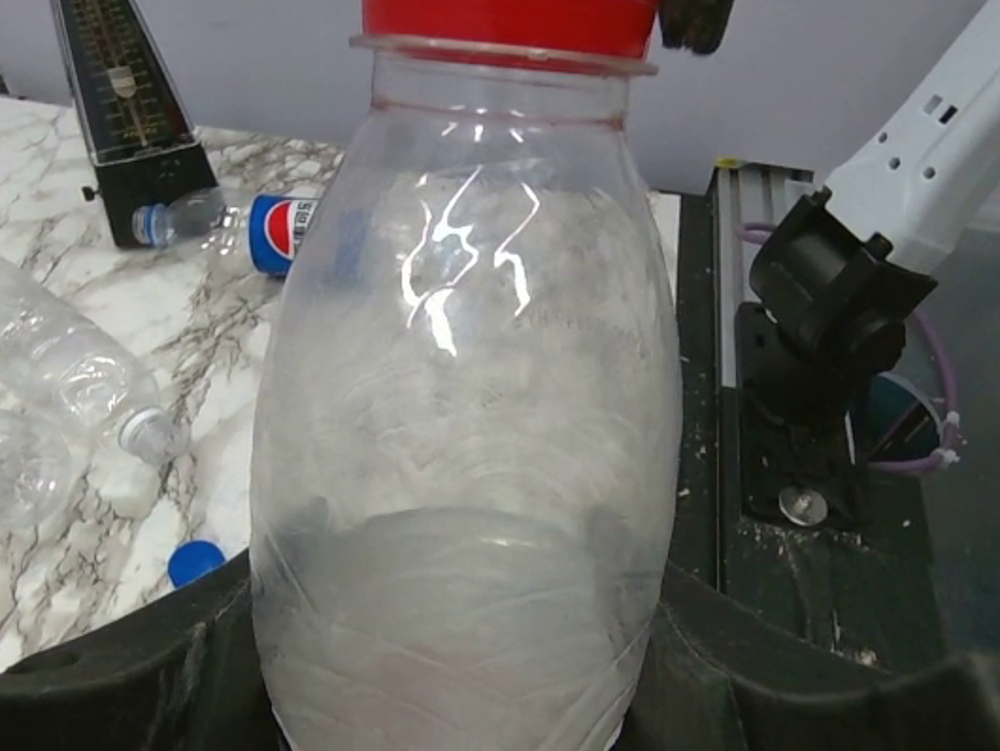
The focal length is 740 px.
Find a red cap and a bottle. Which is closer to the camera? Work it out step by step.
Red cap: at (565, 12), depth: about 6.7 cm
Bottle: at (40, 346), depth: about 43.7 cm
Comparison: 6.7 < 43.7
Closer: red cap
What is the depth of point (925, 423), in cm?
51.2
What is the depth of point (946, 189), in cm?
35.8
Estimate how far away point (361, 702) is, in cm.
8.3
